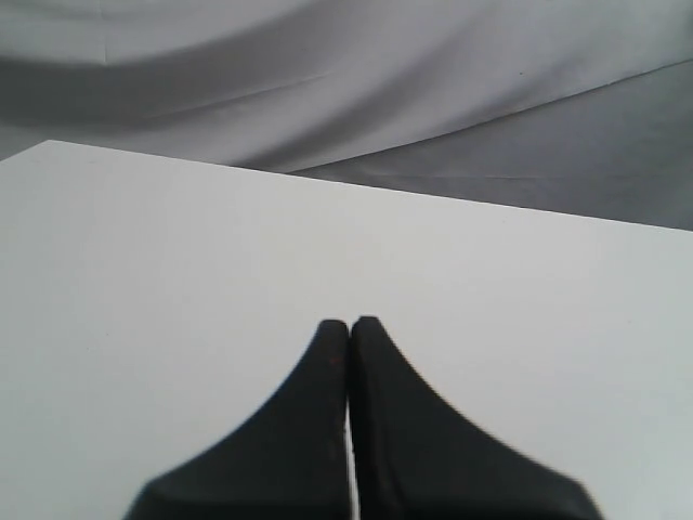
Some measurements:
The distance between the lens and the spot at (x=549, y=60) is 1.08 meters.
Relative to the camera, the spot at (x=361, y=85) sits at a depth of 1.12 meters.
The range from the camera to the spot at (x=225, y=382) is 0.38 meters.
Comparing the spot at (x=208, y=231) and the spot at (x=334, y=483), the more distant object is the spot at (x=208, y=231).
